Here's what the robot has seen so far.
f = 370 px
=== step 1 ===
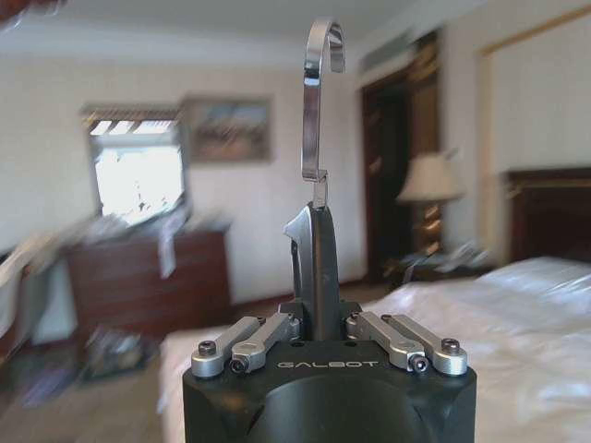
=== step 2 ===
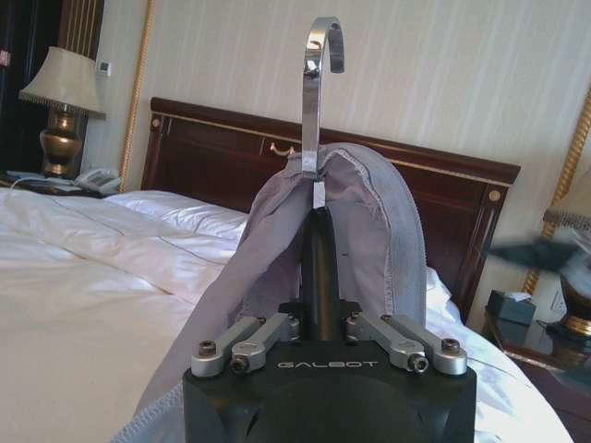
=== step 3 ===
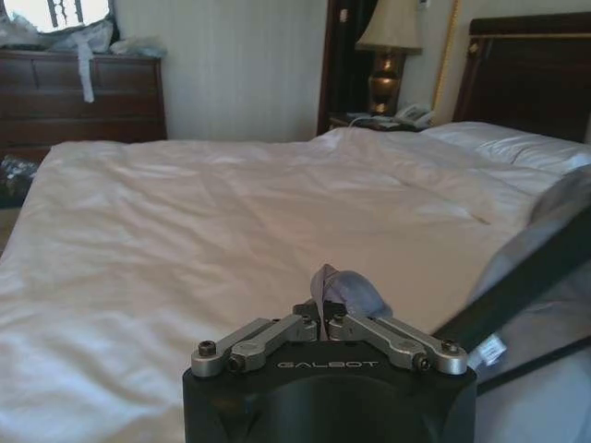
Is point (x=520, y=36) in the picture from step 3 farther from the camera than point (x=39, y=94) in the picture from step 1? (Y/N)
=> N.
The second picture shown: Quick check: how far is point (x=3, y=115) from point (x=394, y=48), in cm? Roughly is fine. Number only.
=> 302
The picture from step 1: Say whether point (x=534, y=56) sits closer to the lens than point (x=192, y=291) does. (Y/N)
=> Y.
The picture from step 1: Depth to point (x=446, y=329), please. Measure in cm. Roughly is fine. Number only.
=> 143
